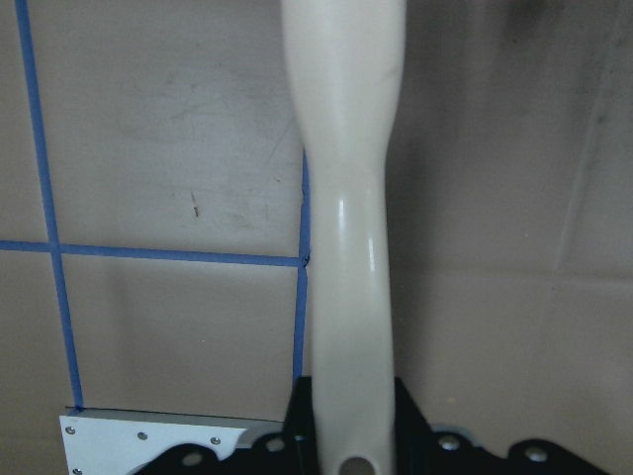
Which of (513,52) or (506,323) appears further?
(506,323)

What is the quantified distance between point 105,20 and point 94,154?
0.113 metres

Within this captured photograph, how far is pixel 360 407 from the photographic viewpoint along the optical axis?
0.435 feet

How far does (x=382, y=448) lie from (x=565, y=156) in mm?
353

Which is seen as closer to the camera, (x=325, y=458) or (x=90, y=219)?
(x=325, y=458)

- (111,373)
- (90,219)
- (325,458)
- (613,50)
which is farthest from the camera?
(111,373)

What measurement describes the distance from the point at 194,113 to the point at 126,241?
0.141 metres

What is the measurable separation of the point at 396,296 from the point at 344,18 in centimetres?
34.0

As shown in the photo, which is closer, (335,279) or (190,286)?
(335,279)

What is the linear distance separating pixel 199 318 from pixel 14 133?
236 millimetres

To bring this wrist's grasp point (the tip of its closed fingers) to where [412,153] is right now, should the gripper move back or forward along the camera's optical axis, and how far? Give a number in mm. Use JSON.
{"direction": "forward", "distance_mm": 235}

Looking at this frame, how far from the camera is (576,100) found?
1.249 ft

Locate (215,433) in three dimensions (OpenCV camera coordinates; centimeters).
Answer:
(-11.3, 21.1, 49.8)

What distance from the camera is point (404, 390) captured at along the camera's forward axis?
14.5 centimetres

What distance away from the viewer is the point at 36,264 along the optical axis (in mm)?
448

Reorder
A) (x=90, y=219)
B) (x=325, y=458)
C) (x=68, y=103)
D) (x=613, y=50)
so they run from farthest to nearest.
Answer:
1. (x=90, y=219)
2. (x=68, y=103)
3. (x=613, y=50)
4. (x=325, y=458)

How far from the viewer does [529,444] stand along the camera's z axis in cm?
10.8

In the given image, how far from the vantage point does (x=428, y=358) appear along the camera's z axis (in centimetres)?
46.8

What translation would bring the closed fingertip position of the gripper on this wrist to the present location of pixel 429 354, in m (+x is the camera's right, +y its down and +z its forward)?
(0.100, 0.060, 0.306)

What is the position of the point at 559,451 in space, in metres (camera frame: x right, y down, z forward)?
(0.056, 0.050, 0.107)

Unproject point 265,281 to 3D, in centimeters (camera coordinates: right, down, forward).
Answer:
(-5.2, 4.1, 44.6)

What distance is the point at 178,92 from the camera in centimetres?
39.0

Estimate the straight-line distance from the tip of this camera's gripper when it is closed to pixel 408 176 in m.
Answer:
0.275

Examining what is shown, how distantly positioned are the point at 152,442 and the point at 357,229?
1.559 feet

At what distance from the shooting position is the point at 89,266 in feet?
1.465

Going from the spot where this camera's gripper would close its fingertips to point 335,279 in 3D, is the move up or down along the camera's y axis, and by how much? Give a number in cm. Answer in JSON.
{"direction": "up", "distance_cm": 4.6}

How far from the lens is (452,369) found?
0.472 metres
